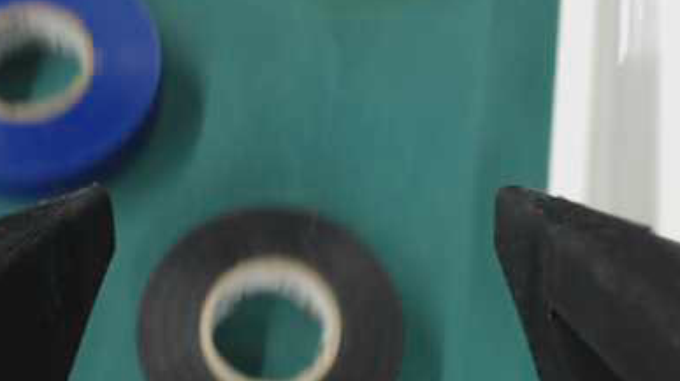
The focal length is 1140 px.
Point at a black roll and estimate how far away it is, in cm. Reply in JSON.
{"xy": [180, 337], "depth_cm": 29.5}
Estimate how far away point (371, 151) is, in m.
0.341
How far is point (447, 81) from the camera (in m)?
0.352
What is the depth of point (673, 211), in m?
0.337
